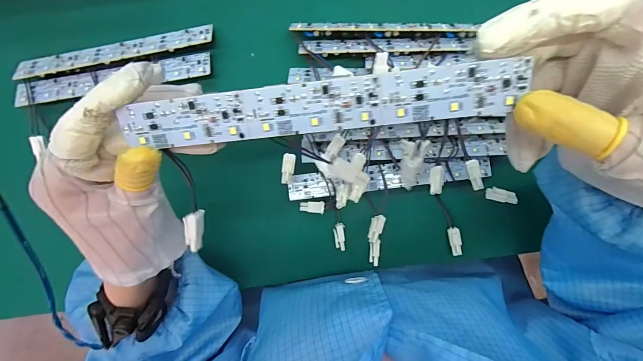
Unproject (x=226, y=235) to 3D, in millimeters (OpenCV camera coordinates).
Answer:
(-88, 51, 311)

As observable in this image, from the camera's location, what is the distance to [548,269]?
0.294 m

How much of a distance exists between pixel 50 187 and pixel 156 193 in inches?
1.90

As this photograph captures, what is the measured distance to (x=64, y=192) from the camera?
0.560 ft

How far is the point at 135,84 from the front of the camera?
0.500 ft

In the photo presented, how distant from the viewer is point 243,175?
0.307 m

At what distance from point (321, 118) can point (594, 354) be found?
0.277 m

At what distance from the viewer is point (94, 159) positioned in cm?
17.4

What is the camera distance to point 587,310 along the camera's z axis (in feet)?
0.951

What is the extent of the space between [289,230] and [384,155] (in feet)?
0.388

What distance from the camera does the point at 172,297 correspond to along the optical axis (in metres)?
0.282

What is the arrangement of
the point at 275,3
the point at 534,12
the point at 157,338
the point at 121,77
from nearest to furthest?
the point at 534,12 → the point at 121,77 → the point at 157,338 → the point at 275,3

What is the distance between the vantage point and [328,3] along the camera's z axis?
50.8 cm

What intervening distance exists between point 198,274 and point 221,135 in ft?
0.551

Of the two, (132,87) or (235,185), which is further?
(235,185)

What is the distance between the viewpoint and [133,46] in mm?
311

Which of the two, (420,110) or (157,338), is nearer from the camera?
(420,110)

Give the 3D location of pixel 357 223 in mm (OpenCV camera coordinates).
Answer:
(36, 43, 333)

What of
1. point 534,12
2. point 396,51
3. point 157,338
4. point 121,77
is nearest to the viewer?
point 534,12

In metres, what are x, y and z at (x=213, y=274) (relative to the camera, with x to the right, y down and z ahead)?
(-0.095, 0.083, 0.291)

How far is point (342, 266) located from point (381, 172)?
4.01 inches

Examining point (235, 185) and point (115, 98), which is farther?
point (235, 185)

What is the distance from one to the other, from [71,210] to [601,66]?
26.2 centimetres
